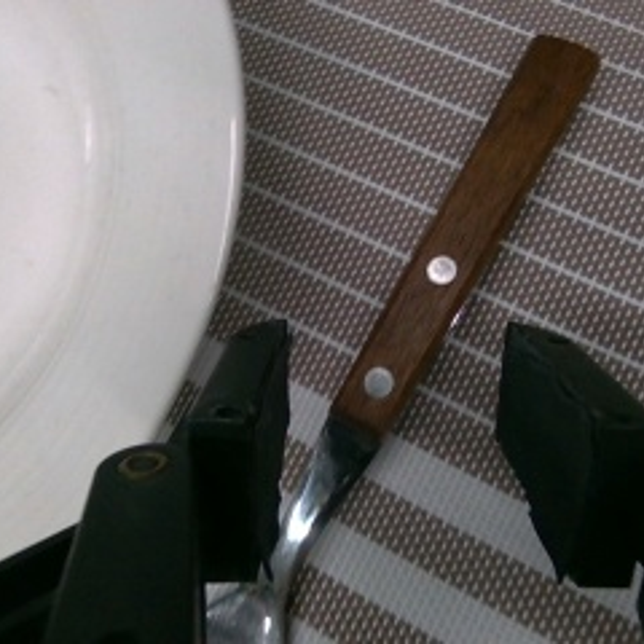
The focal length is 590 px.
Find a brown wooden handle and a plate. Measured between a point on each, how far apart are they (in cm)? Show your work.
Brown wooden handle: pixel (548, 84), depth: about 13.2 cm
Plate: pixel (9, 135), depth: about 15.0 cm
Gap in the image plane: about 13.3 cm
Depth gap = 15.0 - 13.2 = 1.8 cm
Straight-line distance = sqrt(gap in the image plane^2 + depth gap^2) = sqrt(13.3^2 + 1.8^2) = 13.4 cm
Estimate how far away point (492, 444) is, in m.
0.130
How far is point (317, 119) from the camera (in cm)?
14.8
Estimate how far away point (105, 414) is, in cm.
10.9
